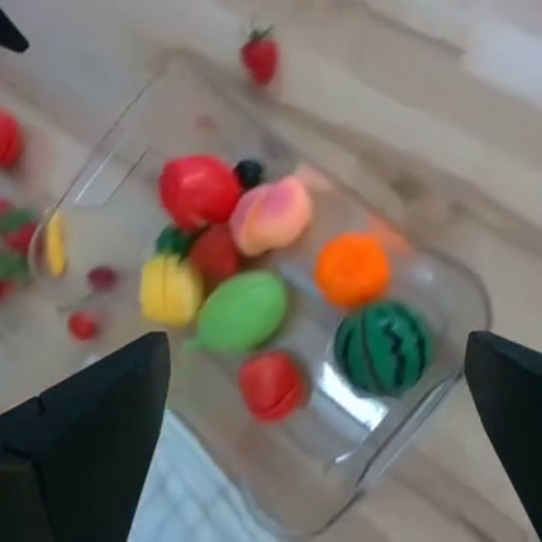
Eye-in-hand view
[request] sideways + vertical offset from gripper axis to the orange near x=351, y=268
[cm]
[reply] Right: 3.3 cm, down: 5.8 cm
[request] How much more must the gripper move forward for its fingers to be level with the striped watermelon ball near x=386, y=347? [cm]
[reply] Roughly 16.0 cm
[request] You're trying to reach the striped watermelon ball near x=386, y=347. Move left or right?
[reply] Right
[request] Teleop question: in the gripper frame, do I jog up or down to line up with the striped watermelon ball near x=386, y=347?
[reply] Down
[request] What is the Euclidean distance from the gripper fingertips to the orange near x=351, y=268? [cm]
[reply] Roughly 21.8 cm
